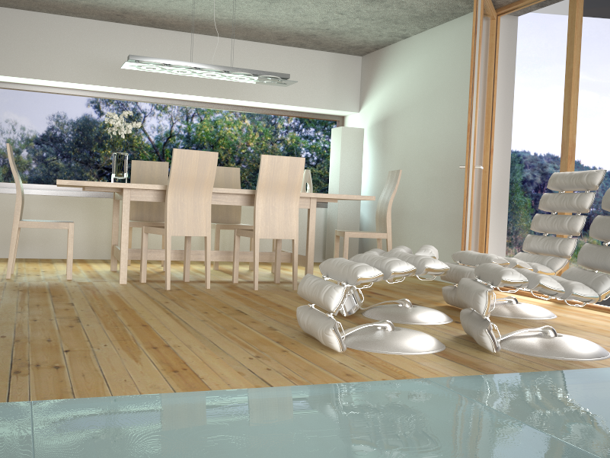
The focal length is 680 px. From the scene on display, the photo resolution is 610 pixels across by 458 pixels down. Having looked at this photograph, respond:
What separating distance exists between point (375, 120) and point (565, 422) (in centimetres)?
577

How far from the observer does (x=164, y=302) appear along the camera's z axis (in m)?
4.25

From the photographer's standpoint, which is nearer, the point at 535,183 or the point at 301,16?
the point at 301,16

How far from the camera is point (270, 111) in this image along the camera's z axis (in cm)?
801

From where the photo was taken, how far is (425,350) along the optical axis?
10.2 feet

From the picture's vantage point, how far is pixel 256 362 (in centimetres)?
276

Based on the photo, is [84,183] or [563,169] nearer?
[84,183]

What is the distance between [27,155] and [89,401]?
5538mm

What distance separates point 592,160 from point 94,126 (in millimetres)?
4973

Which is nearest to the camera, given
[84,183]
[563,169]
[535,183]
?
[84,183]

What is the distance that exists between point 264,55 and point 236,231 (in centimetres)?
288

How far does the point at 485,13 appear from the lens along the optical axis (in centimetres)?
544

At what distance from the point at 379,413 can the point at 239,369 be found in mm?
681

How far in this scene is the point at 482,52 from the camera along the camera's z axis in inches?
213

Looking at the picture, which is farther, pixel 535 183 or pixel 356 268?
pixel 535 183

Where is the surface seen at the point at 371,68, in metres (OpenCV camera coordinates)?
(0.76, -1.85, 7.78)

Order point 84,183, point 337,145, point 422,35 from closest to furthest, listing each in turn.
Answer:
point 84,183 → point 422,35 → point 337,145

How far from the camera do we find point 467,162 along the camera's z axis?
17.1ft

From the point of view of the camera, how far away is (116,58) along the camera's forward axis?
22.6ft

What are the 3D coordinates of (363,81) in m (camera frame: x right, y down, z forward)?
(0.69, -1.73, 7.94)

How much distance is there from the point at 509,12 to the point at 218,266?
347 centimetres

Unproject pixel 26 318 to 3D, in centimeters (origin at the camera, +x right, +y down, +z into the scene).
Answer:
(-144, 46, 344)

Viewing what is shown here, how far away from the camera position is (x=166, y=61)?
554cm
